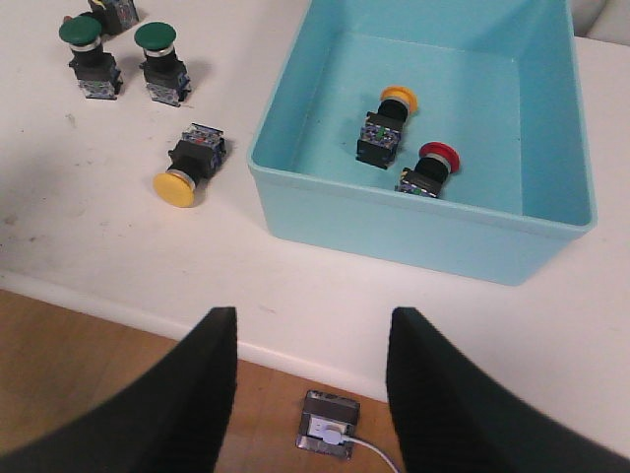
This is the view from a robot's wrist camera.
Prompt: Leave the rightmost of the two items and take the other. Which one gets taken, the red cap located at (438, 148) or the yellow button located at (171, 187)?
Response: the yellow button

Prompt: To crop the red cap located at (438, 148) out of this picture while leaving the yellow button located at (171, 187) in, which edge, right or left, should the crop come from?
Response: right

